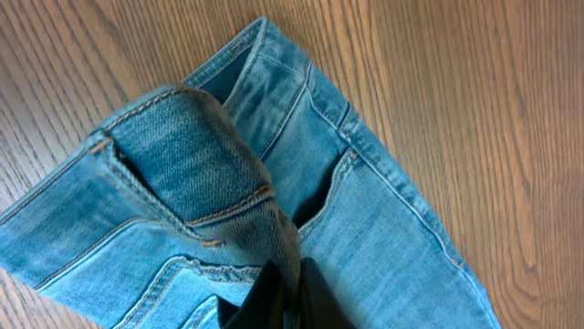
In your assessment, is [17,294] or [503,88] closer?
[17,294]

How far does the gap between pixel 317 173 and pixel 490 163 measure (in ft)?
0.51

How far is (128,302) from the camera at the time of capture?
0.19 meters

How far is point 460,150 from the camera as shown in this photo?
0.800 ft

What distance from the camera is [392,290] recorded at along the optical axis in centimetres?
25.2

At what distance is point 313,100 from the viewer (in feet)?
0.67

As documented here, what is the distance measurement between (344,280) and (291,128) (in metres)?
0.13

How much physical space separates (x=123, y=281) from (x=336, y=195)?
0.15 m

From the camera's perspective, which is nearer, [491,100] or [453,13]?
[453,13]

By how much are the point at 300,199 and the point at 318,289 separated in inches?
5.87

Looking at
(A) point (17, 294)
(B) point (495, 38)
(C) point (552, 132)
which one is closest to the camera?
(A) point (17, 294)

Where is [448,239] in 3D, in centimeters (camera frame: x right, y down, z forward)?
(13.6, 6.5, 25.7)

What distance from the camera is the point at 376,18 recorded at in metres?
0.21

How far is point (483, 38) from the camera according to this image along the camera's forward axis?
9.01 inches

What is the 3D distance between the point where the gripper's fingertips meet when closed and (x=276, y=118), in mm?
123

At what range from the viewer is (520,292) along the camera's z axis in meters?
0.29

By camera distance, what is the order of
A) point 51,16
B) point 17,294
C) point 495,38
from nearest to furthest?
1. point 51,16
2. point 17,294
3. point 495,38

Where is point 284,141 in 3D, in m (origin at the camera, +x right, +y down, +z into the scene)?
(-0.006, -0.016, 0.205)

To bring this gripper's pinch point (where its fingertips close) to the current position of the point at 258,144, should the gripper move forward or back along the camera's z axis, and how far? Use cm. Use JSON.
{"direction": "forward", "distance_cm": 10.5}

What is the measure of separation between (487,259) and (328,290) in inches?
10.73

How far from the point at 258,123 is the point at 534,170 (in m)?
0.25

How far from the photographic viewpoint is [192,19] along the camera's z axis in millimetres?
185

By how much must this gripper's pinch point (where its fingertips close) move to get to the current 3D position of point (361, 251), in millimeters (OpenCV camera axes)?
(56, 36, 142)

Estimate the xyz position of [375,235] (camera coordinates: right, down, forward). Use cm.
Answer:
(6.6, 5.6, 23.8)

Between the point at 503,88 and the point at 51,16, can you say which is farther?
the point at 503,88

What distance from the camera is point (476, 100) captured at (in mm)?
238

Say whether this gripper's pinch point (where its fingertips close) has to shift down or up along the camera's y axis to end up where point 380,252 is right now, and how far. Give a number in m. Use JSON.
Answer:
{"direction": "down", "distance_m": 0.038}
